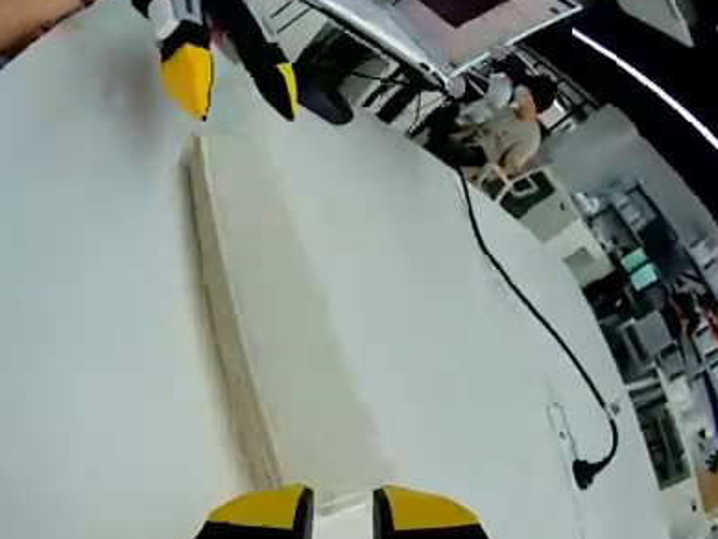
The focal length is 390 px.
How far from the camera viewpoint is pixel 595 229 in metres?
3.51

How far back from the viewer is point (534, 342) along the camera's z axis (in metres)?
0.47

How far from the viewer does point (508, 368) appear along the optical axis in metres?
0.37

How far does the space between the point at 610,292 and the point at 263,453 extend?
4.18 m

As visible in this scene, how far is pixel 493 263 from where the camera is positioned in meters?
0.50

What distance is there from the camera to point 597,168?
4.35 metres

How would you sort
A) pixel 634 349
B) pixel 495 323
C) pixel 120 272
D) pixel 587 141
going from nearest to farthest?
pixel 120 272
pixel 495 323
pixel 634 349
pixel 587 141

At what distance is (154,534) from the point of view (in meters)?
0.11

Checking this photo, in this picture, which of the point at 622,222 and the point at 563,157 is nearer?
the point at 622,222

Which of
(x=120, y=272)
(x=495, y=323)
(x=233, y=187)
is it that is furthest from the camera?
(x=495, y=323)

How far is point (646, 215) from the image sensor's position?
3832 mm

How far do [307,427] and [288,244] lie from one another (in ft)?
0.35

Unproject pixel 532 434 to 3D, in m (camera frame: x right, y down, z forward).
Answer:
(0.173, 0.157, 0.329)

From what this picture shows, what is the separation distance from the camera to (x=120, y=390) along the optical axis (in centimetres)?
13.5

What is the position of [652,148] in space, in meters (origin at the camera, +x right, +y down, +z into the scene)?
(3.800, -1.700, 3.828)

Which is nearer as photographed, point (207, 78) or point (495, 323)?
point (207, 78)

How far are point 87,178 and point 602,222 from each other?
479.2 cm

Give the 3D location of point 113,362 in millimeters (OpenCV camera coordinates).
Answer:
(-105, 37, 139)

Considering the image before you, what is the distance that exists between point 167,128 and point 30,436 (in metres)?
0.23

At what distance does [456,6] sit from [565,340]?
1.963 feet

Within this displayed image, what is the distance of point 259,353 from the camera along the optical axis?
6.53 inches

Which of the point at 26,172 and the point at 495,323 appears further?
the point at 495,323

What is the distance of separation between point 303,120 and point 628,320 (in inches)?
165.74
